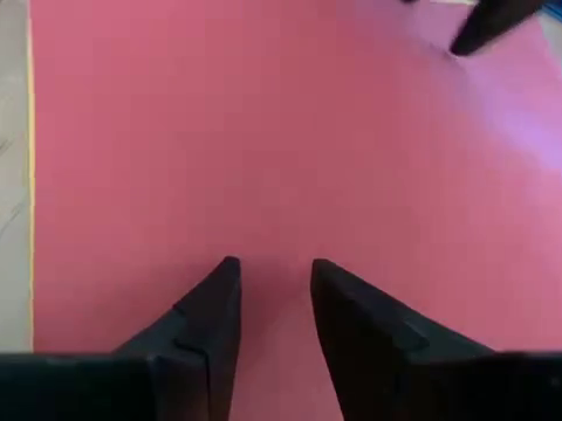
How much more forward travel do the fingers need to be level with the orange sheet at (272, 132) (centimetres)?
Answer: 4.3 centimeters
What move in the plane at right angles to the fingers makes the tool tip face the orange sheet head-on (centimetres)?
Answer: 0.1 centimeters left, 3.6 centimeters up
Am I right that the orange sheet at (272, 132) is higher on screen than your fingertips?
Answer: yes
